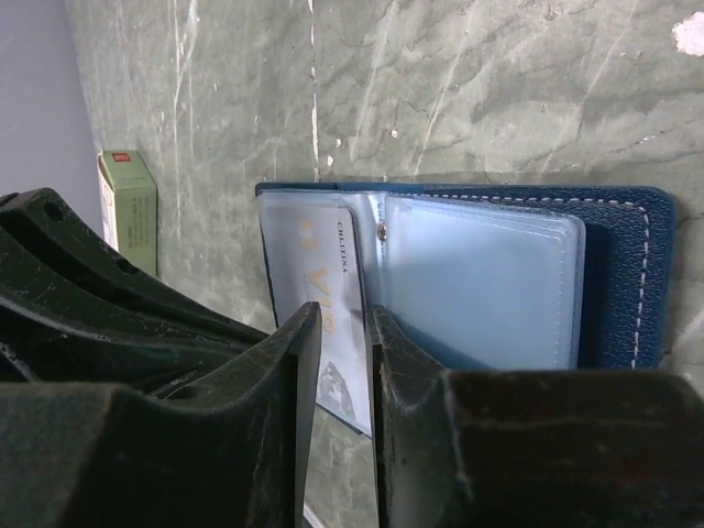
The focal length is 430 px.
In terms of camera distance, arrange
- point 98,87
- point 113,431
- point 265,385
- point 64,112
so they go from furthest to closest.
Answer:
point 64,112
point 98,87
point 265,385
point 113,431

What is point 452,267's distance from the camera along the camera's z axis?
0.107 m

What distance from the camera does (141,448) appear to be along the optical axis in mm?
35

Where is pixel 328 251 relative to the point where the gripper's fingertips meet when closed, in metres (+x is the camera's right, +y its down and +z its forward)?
(-0.008, -0.020, 0.004)

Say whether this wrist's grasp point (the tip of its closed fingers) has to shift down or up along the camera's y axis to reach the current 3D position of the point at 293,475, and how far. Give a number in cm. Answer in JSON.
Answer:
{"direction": "down", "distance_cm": 2.6}

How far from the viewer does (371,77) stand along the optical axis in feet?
0.440

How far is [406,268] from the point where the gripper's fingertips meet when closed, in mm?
35

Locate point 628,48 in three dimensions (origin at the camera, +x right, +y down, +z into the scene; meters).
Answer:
(0.050, -0.040, 0.080)

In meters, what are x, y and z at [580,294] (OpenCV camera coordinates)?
(0.042, 0.006, 0.083)

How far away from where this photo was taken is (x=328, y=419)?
0.672 ft

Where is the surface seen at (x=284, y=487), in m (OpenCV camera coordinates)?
(-0.014, 0.040, 0.076)

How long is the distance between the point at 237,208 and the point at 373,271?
125 mm

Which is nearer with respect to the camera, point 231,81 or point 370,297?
point 370,297

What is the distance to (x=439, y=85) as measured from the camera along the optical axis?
115 millimetres

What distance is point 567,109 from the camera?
0.298ft

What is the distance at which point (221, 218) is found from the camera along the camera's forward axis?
0.255 meters

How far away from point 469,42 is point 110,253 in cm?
15.1

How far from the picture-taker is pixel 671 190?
7.9 centimetres

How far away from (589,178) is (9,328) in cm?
17.3

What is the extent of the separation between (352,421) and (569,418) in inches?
6.01

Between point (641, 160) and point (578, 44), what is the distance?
0.088 ft

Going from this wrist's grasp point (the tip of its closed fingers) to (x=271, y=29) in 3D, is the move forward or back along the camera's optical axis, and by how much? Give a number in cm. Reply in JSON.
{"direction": "forward", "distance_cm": 2.3}

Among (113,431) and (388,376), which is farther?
(388,376)

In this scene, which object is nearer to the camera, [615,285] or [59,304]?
[615,285]

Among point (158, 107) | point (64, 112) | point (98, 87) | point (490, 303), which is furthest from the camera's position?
point (64, 112)

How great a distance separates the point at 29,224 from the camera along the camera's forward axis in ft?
0.485

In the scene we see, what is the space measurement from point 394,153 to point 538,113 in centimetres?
4.7
